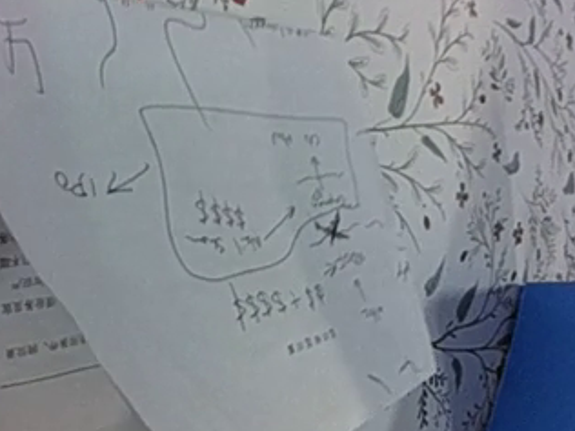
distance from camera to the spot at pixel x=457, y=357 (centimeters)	36.6
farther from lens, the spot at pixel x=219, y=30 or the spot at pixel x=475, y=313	spot at pixel x=475, y=313
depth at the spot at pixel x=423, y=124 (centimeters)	31.8
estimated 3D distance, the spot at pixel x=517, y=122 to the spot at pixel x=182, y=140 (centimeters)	29.3
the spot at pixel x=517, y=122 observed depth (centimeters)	41.0
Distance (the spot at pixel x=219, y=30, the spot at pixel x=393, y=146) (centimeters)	11.9
